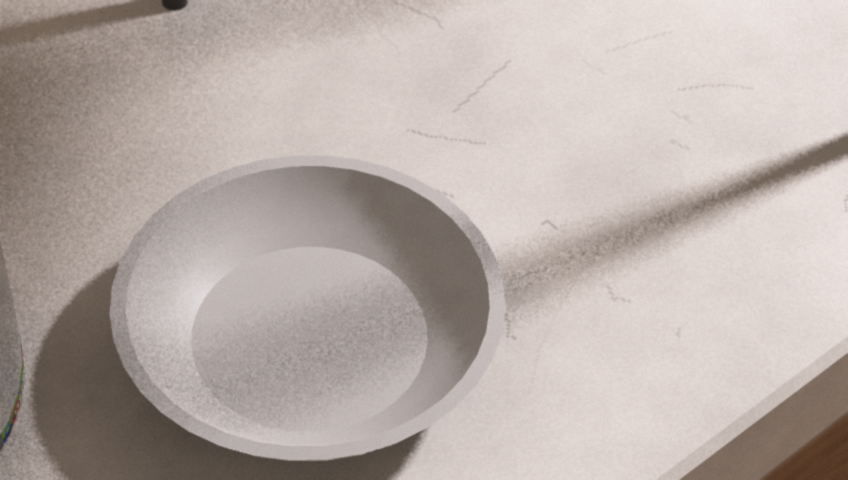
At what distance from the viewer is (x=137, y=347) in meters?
0.377

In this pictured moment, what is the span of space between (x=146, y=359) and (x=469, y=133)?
9.7 cm

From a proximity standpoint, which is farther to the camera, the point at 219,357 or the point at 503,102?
the point at 503,102

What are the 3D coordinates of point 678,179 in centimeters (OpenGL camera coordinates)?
(5.4, 1.3, -42.8)

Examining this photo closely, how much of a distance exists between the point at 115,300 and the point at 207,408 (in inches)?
1.08

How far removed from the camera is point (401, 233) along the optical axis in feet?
1.328

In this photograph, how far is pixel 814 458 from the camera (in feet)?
5.037

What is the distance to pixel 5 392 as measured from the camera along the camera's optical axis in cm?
36.5

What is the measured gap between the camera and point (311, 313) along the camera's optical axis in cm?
39.6

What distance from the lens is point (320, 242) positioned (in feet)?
1.339

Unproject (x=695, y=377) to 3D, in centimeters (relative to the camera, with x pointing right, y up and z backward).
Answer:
(5.3, -2.7, -39.3)

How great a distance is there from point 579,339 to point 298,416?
5.9cm

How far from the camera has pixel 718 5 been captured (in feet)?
1.526

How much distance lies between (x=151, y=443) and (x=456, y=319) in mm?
63

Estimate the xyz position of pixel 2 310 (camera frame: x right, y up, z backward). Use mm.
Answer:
(-75, -13, -357)

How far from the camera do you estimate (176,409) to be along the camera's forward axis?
0.366m

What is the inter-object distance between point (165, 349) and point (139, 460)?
0.87 inches

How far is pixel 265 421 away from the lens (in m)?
0.379

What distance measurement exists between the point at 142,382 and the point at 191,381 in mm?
15
